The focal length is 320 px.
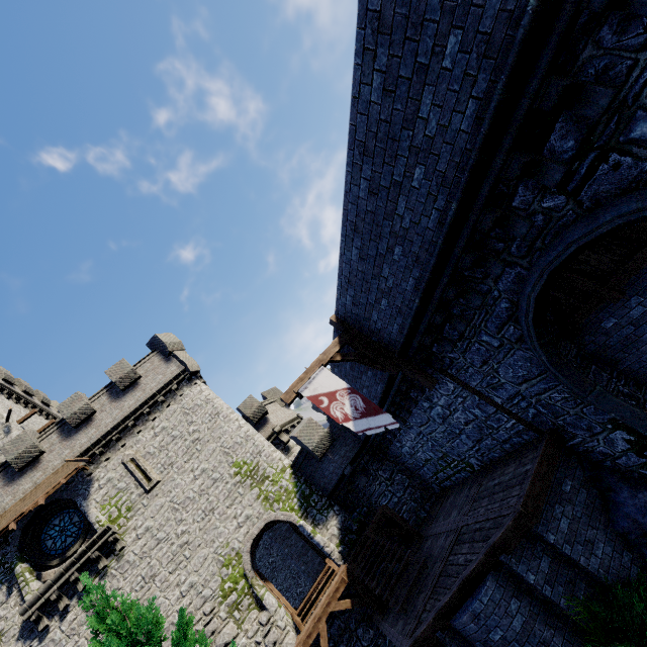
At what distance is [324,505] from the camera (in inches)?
671

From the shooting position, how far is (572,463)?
8.60m

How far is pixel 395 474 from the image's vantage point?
1730 cm

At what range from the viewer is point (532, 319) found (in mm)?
6758

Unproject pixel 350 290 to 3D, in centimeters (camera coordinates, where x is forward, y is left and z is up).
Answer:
(976, -81, 99)

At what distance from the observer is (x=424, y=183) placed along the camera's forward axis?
241 inches

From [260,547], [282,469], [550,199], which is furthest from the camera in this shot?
[260,547]

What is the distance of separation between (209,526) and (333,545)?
248 inches

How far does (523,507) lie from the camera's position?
7605 millimetres

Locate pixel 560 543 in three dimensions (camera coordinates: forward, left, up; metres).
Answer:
(7.54, -5.52, -5.12)

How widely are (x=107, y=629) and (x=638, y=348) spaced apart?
14059 millimetres

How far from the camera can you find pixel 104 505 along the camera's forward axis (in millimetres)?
16859

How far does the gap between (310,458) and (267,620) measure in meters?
6.87

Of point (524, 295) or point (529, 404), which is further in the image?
point (529, 404)

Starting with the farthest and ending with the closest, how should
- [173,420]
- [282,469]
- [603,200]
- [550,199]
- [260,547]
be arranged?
1. [260,547]
2. [173,420]
3. [282,469]
4. [550,199]
5. [603,200]

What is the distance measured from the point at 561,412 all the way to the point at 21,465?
24.5 m

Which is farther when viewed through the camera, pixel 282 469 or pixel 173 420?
pixel 173 420

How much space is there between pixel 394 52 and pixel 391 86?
449 mm

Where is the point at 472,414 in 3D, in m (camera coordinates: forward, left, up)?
(10.54, -4.86, -2.98)

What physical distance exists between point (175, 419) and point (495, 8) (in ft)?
70.6

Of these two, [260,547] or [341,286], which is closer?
[341,286]

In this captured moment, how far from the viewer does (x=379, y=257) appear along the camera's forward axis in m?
8.09

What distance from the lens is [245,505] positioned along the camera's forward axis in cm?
1698
